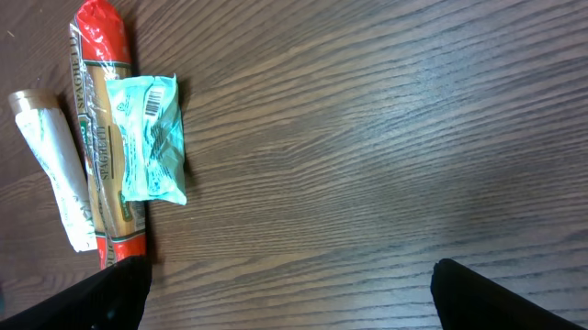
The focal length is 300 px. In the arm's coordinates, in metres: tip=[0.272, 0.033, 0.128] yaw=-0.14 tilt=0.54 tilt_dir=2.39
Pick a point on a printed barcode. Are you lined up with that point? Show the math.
Printed barcode: at (156, 93)
Spot straight below the gripper: (375, 189)
Error right in the image ≈ -0.199 m
Error up in the image ≈ 0.076 m
Image right, in the arm's axes = (cos(yaw), sin(yaw)) = (cos(-0.14), sin(-0.14)) = (0.990, -0.140)
Image up, in the arm's axes = (-sin(yaw), cos(yaw)) = (0.140, 0.990)
Move = error right × image right + error up × image up = -0.199 × (0.990, -0.140) + 0.076 × (0.140, 0.990) = (-0.186, 0.103) m
Goal = tip + move = (0.272, 0.033) + (-0.186, 0.103) = (0.086, 0.136) m
Distance to move = √((-0.186)² + 0.103²) = 0.213 m
Lined up (within 0.02 m)? 0.213 ≥ 0.02, so no
